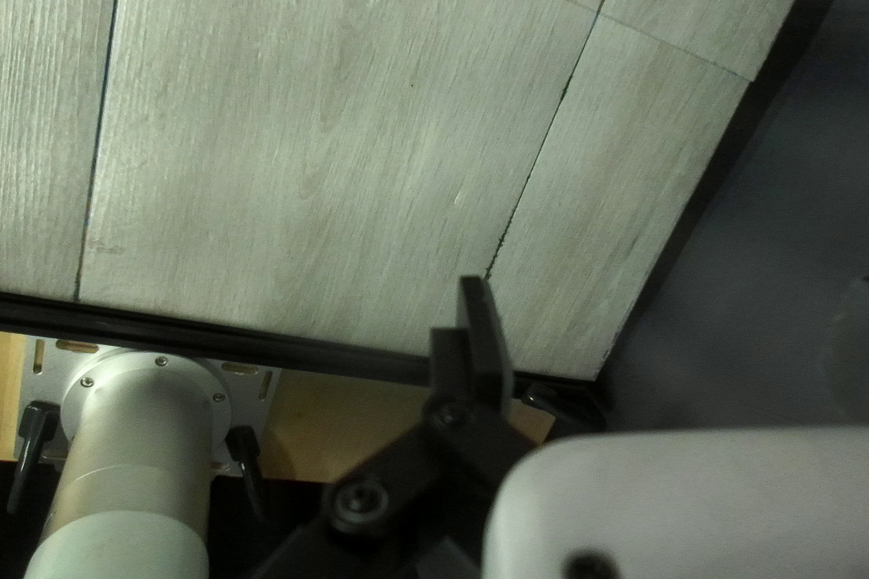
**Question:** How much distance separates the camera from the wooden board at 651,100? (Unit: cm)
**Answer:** approximately 46.3 cm

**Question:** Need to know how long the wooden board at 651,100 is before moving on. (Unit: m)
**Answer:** approximately 0.294 m

